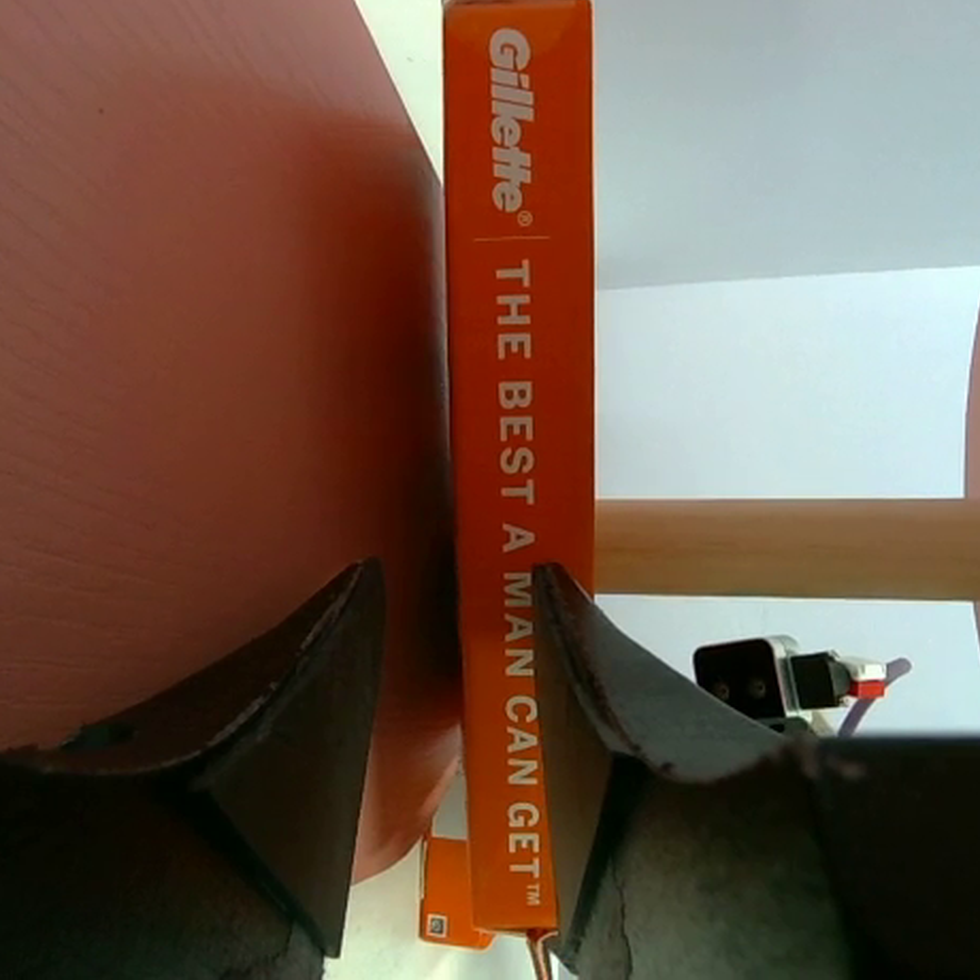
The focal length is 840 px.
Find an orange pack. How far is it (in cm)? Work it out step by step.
Pixel: (518, 47)
Endpoints: (454, 461), (593, 460)
Span in pixels = √((593 − 454)² + (461 − 460)²) = 139 px
Real span ≈ 2.4 cm
Depth = focal length × real span ÷ span in pixels = 840 × 2.4 ÷ 139 = 14.5 cm
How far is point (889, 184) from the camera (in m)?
0.506
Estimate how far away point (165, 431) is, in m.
0.111
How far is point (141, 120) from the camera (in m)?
0.107
